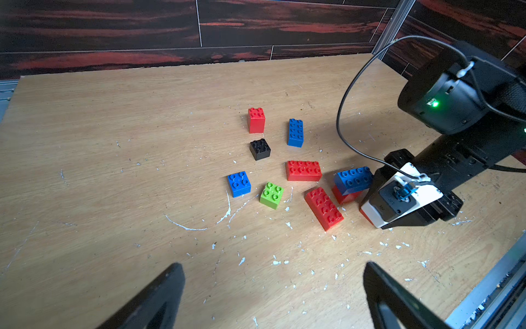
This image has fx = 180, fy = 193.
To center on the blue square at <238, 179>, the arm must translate left.
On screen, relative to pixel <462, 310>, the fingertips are higher.
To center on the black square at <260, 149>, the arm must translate left.
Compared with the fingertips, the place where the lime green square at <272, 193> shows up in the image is higher.
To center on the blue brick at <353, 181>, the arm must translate right.
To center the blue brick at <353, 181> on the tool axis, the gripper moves 13.9 cm to the right and 6.9 cm down.
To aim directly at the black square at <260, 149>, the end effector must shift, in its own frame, down.
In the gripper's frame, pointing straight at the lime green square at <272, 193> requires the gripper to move down.
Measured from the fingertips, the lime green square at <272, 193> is 21.3 cm away.
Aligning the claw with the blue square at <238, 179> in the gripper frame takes 5.0 cm to the left and 7.3 cm down.
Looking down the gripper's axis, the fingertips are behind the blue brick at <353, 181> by 19.6 cm.
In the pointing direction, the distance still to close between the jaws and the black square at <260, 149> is 27.0 cm.
